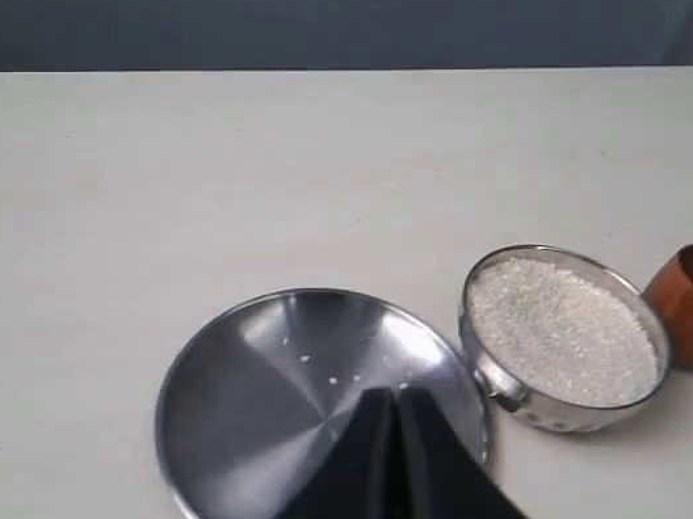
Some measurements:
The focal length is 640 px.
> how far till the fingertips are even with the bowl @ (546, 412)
About 234 mm.
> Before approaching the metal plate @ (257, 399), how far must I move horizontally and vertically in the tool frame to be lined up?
Left: 85 mm, down: 152 mm.
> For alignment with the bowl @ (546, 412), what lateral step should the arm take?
Right: 93 mm.
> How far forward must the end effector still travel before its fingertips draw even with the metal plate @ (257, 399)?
About 255 mm.
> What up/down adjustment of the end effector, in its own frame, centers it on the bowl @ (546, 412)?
Down: 148 mm.
